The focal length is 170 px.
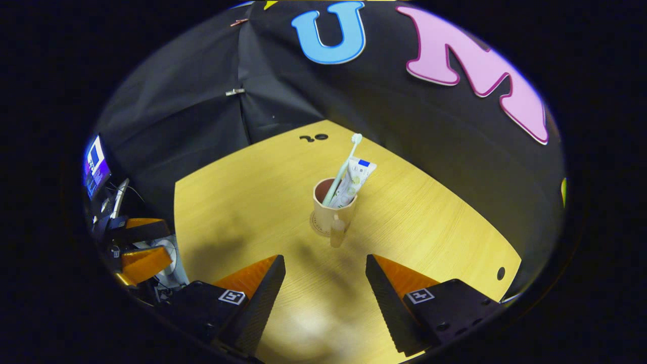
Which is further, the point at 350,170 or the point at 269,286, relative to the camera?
the point at 350,170

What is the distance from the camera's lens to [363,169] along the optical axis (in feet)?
0.84

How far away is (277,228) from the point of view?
36.0 centimetres

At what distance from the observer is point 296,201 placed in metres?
0.42

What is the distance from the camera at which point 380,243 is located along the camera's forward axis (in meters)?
0.33

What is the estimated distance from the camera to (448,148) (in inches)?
13.78

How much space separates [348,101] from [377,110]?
0.458 feet

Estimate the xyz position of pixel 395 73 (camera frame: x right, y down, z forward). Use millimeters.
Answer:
(191, -343, 299)

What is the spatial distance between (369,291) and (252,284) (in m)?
0.27

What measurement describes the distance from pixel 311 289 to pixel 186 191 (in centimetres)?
56.8

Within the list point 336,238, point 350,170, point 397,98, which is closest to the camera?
point 350,170

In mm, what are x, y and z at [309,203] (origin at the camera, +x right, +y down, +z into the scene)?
(-37, 50, 416)

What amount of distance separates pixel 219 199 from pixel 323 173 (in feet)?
1.12

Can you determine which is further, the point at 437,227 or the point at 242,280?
the point at 437,227

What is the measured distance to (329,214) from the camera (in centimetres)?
28.3

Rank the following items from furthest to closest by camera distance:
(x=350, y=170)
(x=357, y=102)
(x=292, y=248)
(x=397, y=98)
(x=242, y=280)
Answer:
(x=357, y=102), (x=397, y=98), (x=292, y=248), (x=350, y=170), (x=242, y=280)

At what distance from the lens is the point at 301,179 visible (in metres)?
0.48

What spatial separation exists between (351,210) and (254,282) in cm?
22.8

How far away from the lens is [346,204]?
0.932ft

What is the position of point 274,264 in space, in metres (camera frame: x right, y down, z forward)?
(-0.043, 0.077, 0.121)

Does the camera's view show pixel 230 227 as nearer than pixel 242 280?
No

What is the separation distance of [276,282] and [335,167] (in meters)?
0.45

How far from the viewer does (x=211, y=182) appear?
1.572ft
